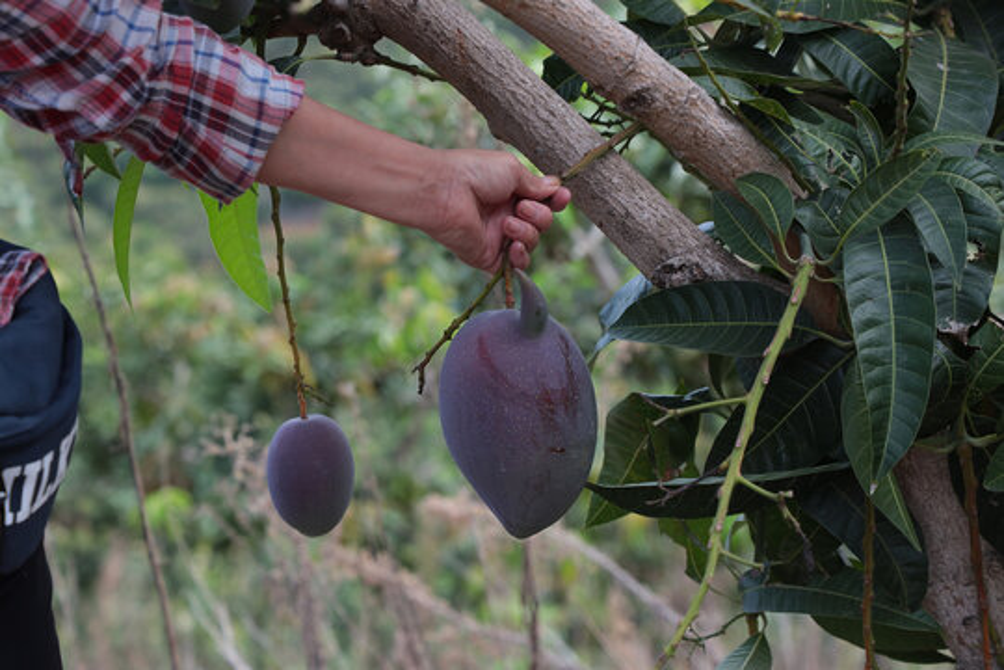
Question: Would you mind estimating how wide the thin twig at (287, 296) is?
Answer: around 0.5 centimeters

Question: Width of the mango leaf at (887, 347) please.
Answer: around 5.0 centimeters

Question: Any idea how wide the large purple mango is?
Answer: around 10.2 centimeters

